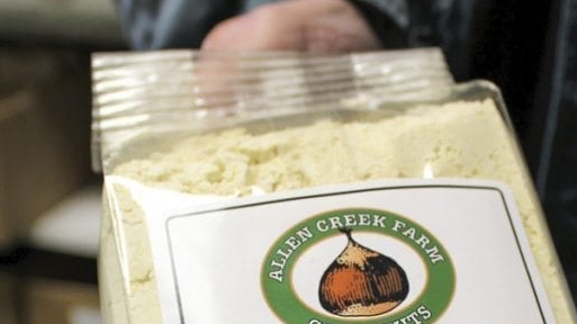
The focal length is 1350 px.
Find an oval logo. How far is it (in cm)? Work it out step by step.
Position in the image: (358, 277)
Endpoints: (261, 277), (454, 279)
Size in pixels = √((454 − 261)² + (279 − 277)²) = 193 px
Actual size ≈ 5.5 cm
Depth = focal length × actual size / size in pixels = 1350 × 5.5 / 193 = 38.5 cm
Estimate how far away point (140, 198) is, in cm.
38.7
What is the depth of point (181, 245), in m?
0.378
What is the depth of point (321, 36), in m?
0.507
